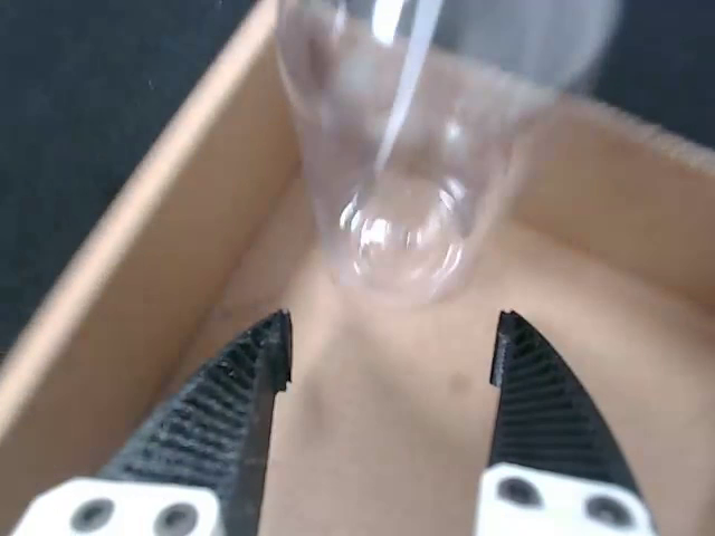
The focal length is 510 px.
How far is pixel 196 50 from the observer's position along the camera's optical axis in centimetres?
19.4

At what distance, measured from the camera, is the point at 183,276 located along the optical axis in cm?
12.7

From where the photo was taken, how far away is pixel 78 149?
0.18 meters

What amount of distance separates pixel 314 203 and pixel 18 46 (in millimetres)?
139

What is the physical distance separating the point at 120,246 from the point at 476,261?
0.344ft

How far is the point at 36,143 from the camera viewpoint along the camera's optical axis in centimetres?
18.3

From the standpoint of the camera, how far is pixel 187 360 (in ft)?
0.49

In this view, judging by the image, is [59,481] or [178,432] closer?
[178,432]

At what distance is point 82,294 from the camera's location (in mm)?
97

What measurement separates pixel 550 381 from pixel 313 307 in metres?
0.08

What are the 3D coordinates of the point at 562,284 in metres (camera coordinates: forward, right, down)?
(0.158, 0.066, 0.007)

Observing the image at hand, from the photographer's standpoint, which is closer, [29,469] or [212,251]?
[29,469]

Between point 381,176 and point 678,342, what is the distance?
4.05 inches

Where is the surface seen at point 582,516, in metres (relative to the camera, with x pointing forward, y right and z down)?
(0.073, 0.033, 0.037)

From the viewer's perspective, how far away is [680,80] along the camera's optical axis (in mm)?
180

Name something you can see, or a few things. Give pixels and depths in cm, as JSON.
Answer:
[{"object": "leaning bottle", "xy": [402, 223], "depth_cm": 16.5}]

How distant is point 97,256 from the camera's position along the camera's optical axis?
0.10m

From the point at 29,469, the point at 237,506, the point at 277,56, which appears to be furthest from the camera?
the point at 277,56
